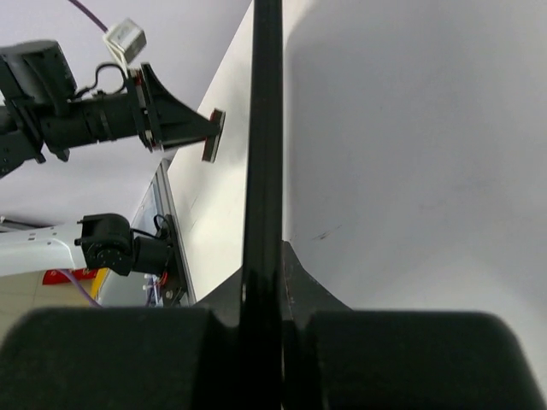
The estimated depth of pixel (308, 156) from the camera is 0.374 metres.
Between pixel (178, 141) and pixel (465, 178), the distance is 0.342 metres.
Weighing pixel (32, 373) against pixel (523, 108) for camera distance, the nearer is pixel (32, 373).
